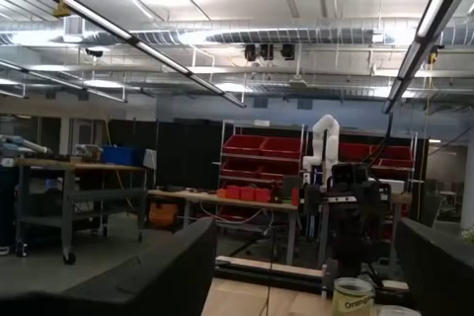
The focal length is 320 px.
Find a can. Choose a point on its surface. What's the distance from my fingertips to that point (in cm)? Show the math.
Where the fingertips would meet: pixel (314, 236), depth ~ 11.0 cm
Can: pixel (354, 295), depth ~ 52.2 cm
Forward = object depth - fingertip depth = 52.2 - 11.0 = 41.2 cm
Right of the fingertips ~ 10.4 cm
Down from the fingertips ~ 16.9 cm
Straight-line distance = sqrt(forward**2 + right**2 + down**2) = sqrt(41.2**2 + 10.4**2 + 16.9**2) = 45.7 cm
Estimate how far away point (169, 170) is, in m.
3.654
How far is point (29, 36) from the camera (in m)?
3.812
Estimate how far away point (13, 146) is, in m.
3.221
